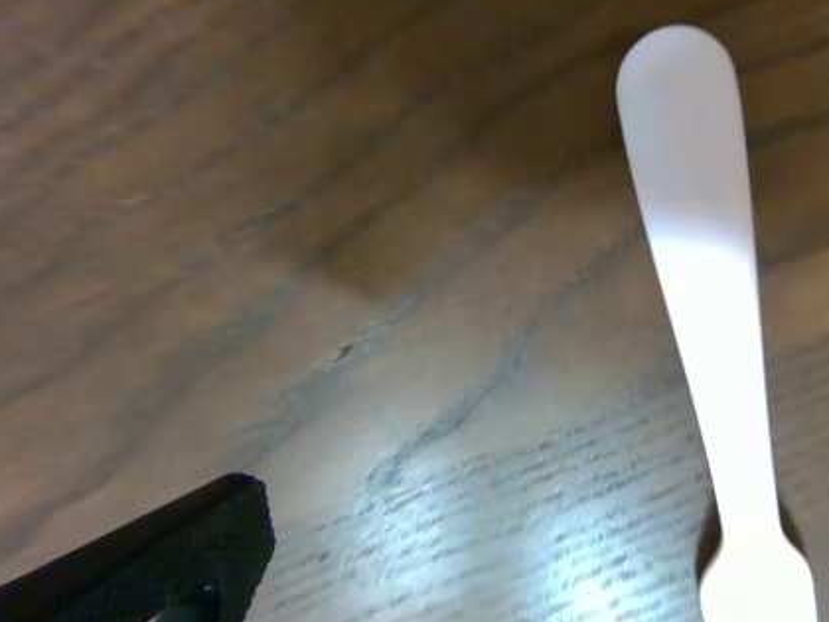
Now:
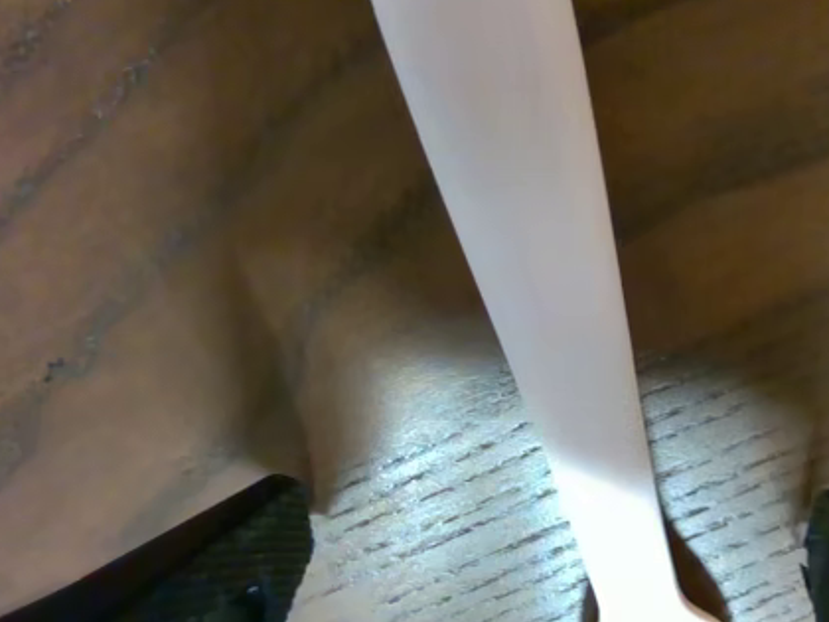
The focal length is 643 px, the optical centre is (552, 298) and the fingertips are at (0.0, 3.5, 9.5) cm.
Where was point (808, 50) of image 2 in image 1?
out of view
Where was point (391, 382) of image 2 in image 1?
[584, 371]
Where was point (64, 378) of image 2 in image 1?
[351, 357]
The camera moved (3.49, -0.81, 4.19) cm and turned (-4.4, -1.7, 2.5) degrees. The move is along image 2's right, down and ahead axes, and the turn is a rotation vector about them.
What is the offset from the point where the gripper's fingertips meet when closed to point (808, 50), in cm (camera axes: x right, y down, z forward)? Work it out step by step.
Same point in image 1: out of view, so can't triangulate
Depth by eye ≈ 7.9 cm
Right of the camera = (x - centre x) * depth / focal length = (808 - 552) * 7.9 / 643 = 3.1 cm
Down from the camera = (y - centre y) * depth / focal length = (50 - 298) * 7.9 / 643 = -3.0 cm
From the fingertips = (right, down, depth) - fingertips = (3.1, -3.0, 7.9) - (0.0, 3.5, 9.5) = (3.1, -6.5, -1.6) cm
Between the fingers? no
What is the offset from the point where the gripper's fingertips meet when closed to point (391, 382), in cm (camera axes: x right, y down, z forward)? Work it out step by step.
Same point in image 1: (584, 371)
Lens distortion: small
Without the rotation = (584, 371) rotated by (4.4, 1.7, -2.5) degrees = (605, 320)
Disparity in x = 605 - 391 = 214 px
Pixels from centre = 605 - 552 = 53 px
Depth = (focal length * move right - pixels from centre * move ahead) / disparity = (643 * 3.49 - 53 * 4.19) / 214 = (2244.07 - 222.07) / 214 = 2022 / 214 = 9.4 cm
Right of the camera = (x - centre x) * depth / focal length = (391 - 552) * 9.4 / 643 = -2.4 cm
Down from the camera = (y - centre y) * depth / focal length = (382 - 298) * 9.4 / 643 = 1.2 cm
From the fingertips = (right, down, depth) - fingertips = (-2.4, 1.2, 9.4) - (0.0, 3.5, 9.5) = (-2.4, -2.3, -0.1) cm
Between the fingers? no
